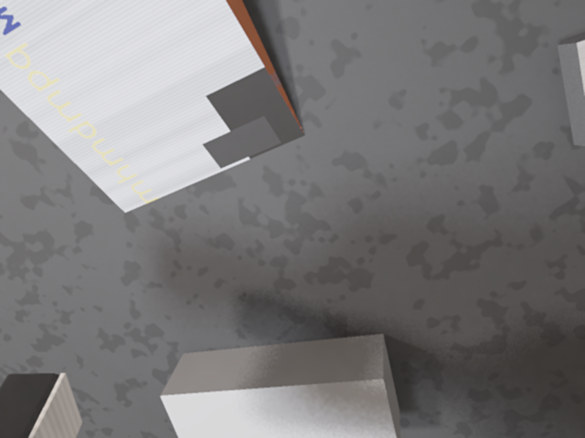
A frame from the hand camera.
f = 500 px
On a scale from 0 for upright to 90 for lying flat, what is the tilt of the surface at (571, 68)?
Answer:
30 degrees.
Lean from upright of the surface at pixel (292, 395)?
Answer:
90 degrees.
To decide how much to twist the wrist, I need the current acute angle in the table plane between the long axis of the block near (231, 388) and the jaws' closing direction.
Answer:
14 degrees.
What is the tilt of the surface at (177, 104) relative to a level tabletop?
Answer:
21 degrees.
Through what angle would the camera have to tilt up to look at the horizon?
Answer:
64 degrees.
